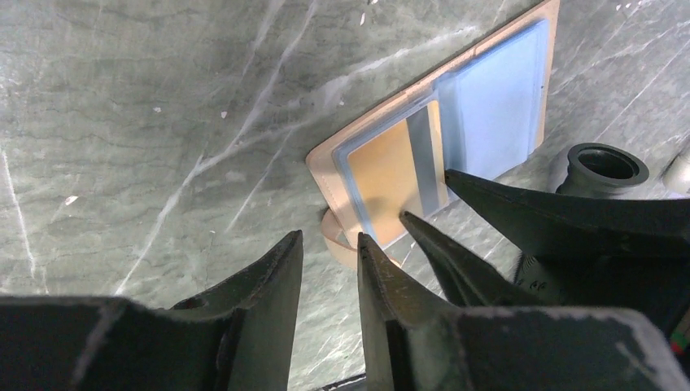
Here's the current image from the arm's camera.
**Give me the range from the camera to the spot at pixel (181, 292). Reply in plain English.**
The camera is separated from the spot at pixel (181, 292) by 17.6 cm.

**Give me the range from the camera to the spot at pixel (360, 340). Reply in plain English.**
The camera is separated from the spot at pixel (360, 340) by 30.9 cm.

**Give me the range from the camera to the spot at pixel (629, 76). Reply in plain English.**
The camera is separated from the spot at pixel (629, 76) by 28.0 cm.

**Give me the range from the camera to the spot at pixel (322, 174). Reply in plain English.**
The camera is separated from the spot at pixel (322, 174) by 17.7 cm.

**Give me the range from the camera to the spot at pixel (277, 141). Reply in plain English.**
The camera is separated from the spot at pixel (277, 141) by 15.4 cm.

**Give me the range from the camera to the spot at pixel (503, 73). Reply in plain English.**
The camera is separated from the spot at pixel (503, 73) by 20.1 cm.

